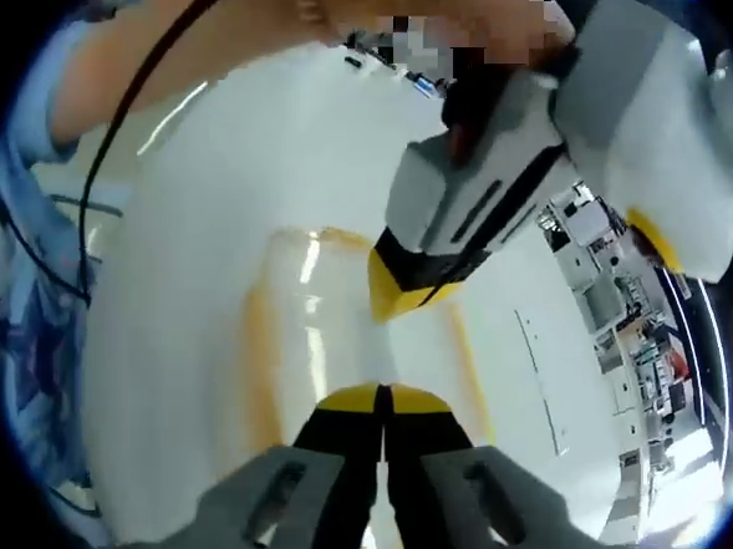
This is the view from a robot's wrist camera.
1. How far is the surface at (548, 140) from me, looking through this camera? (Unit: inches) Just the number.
2
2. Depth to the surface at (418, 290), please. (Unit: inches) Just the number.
4
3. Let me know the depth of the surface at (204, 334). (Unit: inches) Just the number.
6
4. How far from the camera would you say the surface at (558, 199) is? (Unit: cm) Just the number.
200
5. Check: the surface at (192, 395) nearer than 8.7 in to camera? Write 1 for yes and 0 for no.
1
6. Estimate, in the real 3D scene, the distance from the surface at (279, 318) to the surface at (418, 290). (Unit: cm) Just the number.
13
